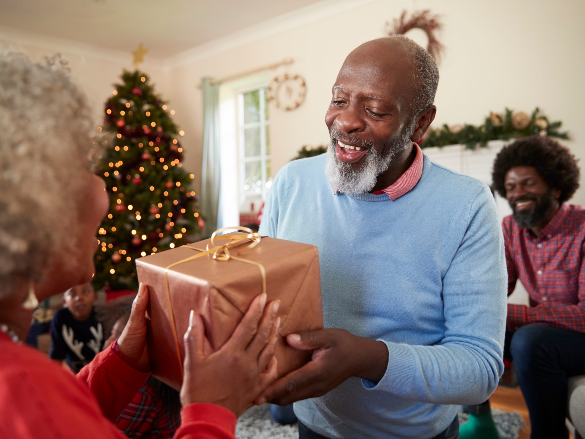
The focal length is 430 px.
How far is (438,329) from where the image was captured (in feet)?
3.24

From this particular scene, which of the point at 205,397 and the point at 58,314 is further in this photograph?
the point at 58,314

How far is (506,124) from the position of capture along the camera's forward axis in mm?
3264

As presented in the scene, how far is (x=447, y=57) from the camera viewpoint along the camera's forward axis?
3675 millimetres

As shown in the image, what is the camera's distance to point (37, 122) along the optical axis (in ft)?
1.78

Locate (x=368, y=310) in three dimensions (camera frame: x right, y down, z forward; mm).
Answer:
(175, 208, 992)

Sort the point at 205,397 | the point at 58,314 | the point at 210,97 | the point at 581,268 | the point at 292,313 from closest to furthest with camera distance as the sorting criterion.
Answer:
the point at 205,397 → the point at 292,313 → the point at 581,268 → the point at 58,314 → the point at 210,97

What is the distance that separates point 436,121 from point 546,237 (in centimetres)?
166

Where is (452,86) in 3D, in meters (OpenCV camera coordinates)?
(1.35, -1.12, 3.66)

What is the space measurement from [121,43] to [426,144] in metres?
3.89

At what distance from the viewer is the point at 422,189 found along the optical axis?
3.35ft

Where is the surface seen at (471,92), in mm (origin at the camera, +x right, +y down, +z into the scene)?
(1473, -1050, 3579)

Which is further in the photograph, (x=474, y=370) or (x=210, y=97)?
(x=210, y=97)

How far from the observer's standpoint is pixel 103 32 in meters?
4.77

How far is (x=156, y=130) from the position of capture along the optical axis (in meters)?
4.52

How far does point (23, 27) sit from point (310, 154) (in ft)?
11.5

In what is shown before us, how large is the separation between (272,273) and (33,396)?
0.40 m

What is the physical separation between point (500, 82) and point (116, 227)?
145 inches

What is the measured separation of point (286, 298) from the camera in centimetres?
79

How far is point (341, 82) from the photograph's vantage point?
1.08 metres

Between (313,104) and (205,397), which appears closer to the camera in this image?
(205,397)

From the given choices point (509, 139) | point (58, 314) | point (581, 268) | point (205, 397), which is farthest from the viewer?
point (509, 139)

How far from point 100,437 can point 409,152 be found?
3.03 ft
